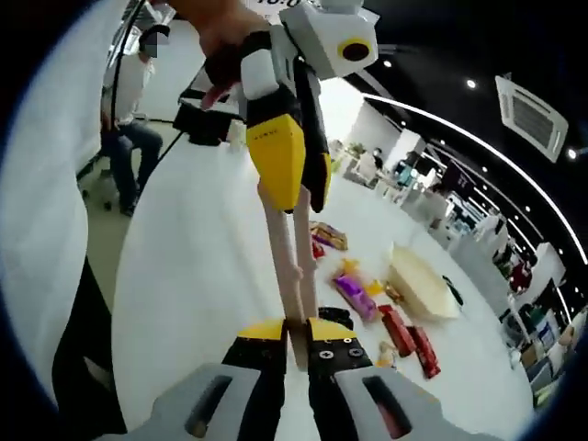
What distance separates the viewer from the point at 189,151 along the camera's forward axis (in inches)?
16.26

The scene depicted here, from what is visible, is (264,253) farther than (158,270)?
Yes

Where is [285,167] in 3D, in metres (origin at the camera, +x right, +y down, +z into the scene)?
(-0.006, -0.030, 0.094)

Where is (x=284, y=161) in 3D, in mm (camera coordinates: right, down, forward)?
(-7, -33, 93)

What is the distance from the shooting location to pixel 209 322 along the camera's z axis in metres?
0.127

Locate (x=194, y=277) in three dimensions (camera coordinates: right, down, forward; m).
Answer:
(-0.093, 0.045, 0.154)

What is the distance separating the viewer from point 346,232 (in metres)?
0.345

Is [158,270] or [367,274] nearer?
[158,270]

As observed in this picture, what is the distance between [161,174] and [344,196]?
459 mm

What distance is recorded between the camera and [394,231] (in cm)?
46.9

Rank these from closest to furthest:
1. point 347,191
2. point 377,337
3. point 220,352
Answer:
point 220,352, point 377,337, point 347,191

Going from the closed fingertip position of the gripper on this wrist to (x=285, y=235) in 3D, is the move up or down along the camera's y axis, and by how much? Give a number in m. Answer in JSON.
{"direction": "up", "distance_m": 0.051}

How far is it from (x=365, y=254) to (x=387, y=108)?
20.159 feet

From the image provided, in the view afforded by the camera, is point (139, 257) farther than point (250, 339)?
Yes

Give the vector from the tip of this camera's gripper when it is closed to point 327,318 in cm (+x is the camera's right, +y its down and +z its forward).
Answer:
(1.7, 3.1, 4.1)

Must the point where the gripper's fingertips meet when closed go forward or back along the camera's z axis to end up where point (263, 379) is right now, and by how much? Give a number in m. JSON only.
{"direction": "back", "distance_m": 0.074}

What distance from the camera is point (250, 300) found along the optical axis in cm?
16.0

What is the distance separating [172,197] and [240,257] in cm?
14.5

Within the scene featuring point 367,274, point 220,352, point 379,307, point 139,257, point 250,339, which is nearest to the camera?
point 250,339

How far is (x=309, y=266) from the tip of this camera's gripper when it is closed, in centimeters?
3.2

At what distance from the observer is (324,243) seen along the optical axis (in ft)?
0.936

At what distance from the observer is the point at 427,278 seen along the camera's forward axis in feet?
1.043

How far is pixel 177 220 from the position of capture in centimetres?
20.5

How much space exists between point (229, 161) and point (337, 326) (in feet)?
1.486

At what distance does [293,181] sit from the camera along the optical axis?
3.74 inches

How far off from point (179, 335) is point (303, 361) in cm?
9.0

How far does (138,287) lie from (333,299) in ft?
0.633
